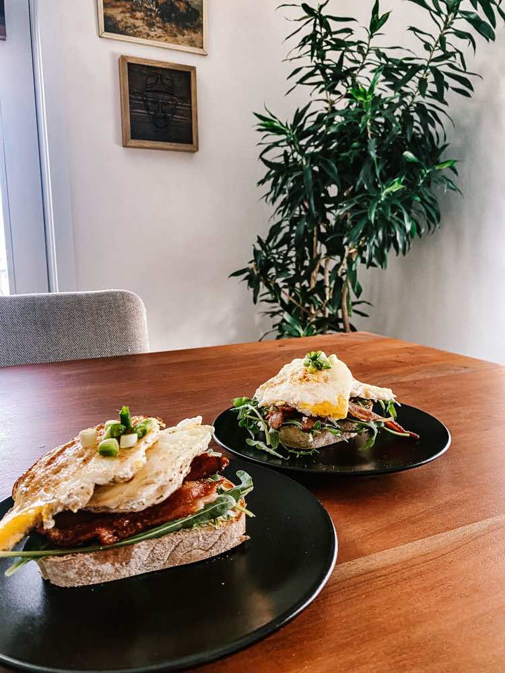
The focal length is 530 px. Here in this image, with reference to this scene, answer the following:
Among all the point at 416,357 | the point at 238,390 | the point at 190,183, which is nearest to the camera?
the point at 238,390

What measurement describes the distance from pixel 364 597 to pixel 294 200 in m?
2.43

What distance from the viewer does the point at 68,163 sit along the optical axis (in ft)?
8.79

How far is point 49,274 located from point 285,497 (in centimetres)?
259

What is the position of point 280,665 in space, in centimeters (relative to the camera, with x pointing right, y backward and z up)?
(2, -37, -23)

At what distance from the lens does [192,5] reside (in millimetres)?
2854

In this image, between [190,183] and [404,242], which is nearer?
[404,242]

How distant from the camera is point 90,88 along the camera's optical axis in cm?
268

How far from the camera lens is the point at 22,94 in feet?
8.63

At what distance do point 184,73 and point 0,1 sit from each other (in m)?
0.91

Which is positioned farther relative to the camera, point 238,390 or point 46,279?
point 46,279

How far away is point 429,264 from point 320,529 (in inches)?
102

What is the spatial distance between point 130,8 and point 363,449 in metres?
2.82

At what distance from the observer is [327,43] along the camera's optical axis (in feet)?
8.10

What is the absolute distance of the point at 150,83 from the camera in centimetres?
279

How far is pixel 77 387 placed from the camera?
3.51 ft

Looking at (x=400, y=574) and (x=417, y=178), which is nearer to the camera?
(x=400, y=574)

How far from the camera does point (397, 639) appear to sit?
0.39 meters

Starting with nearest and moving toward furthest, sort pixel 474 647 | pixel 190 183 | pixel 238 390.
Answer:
1. pixel 474 647
2. pixel 238 390
3. pixel 190 183

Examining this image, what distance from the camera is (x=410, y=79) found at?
7.45 feet

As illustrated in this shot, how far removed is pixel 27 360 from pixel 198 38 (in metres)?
2.25

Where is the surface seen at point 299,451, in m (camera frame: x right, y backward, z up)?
(0.06, -0.67, -0.14)

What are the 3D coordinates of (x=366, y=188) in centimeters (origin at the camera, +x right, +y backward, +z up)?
(52, -241, 67)
